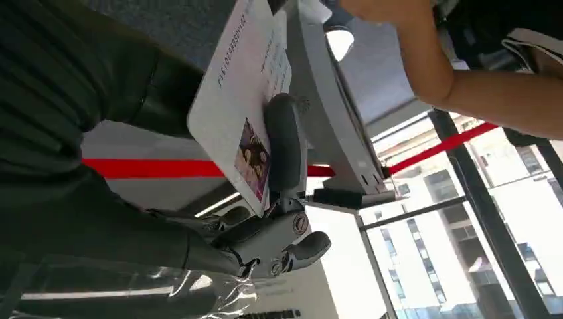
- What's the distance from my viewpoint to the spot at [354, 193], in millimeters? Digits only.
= 1046
